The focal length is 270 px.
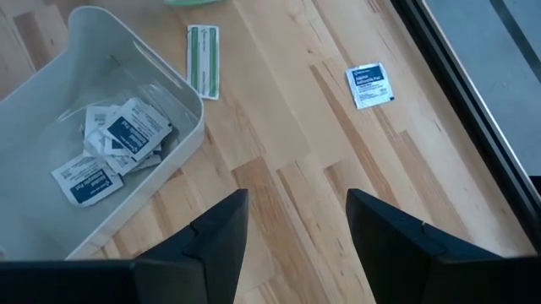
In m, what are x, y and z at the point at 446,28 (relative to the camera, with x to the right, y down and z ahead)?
(0.911, -0.664, 1.448)

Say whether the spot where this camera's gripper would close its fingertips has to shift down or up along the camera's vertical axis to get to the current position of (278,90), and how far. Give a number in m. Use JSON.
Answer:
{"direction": "up", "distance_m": 0.089}

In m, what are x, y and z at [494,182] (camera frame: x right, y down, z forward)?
(0.263, 0.037, 0.326)

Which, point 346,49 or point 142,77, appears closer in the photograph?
point 142,77

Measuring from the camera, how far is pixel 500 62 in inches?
57.53

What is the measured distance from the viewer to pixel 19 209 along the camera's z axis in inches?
10.32

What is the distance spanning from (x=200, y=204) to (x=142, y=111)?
0.113 m

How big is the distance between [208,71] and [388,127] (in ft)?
0.711

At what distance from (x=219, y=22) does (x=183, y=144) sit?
0.173 m

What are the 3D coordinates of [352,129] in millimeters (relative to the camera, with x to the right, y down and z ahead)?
(88, -26, 315)

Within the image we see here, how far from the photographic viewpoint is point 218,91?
0.304 m

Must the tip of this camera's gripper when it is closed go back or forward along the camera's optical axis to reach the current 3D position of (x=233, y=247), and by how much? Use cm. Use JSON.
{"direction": "back", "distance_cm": 2.8}

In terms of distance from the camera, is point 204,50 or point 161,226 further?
point 204,50

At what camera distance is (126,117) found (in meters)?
0.274

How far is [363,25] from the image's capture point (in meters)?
0.337

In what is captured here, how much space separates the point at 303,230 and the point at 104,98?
0.818 ft

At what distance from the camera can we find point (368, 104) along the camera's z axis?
32.2 cm

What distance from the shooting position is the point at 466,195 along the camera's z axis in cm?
31.9

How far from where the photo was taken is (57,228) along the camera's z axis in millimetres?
264

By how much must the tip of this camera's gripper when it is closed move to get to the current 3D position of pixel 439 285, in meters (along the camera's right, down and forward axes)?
(0.023, 0.009, -0.054)

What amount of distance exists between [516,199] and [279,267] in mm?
285

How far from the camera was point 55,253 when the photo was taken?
26.1 centimetres

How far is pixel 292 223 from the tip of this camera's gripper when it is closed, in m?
0.191

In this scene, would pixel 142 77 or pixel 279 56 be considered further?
pixel 279 56

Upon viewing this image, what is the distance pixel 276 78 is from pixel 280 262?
0.662ft
